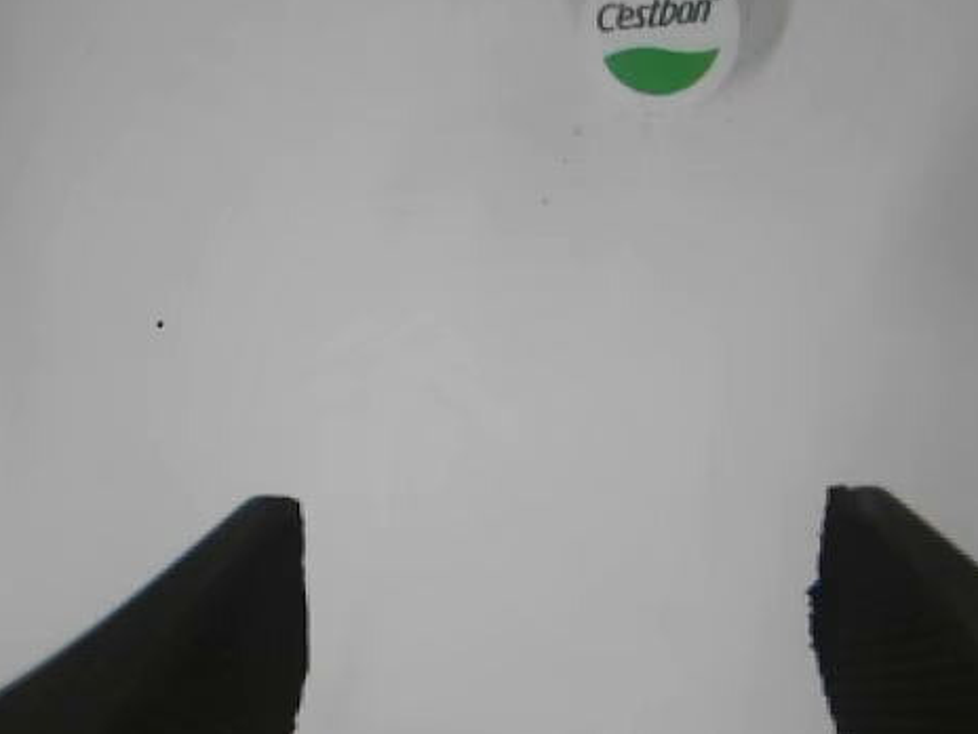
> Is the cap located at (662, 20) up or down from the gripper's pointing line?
up
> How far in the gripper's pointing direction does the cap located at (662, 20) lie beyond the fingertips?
approximately 9.3 cm
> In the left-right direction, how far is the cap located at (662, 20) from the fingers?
right by 2.0 cm
